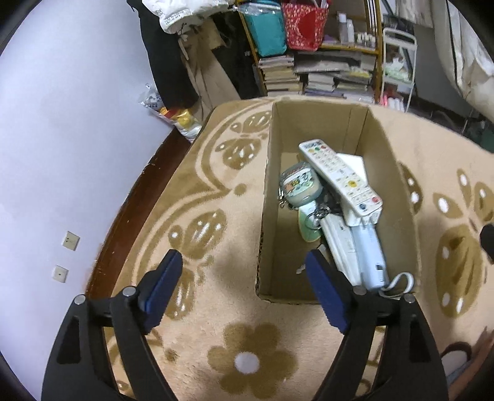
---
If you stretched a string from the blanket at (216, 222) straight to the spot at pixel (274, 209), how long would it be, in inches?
5 in
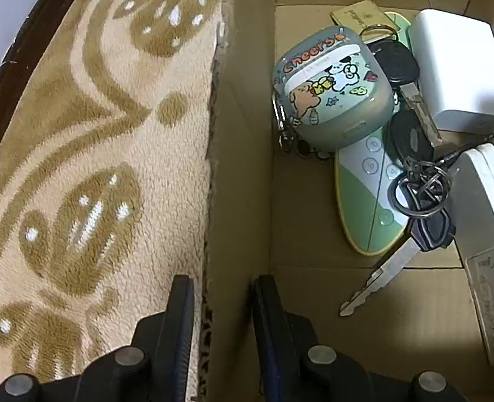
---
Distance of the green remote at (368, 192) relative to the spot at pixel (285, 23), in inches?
5 in
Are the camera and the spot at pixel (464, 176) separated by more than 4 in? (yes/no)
yes
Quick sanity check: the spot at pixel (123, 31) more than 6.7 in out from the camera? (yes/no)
yes
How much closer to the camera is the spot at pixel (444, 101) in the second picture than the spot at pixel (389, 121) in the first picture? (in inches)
6 in
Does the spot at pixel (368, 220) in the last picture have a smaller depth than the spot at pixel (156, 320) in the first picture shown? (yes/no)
no
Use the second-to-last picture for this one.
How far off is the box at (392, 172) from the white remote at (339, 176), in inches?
3 in
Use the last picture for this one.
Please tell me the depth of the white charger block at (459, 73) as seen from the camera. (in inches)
6 in
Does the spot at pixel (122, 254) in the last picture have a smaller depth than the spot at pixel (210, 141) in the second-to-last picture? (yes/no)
yes
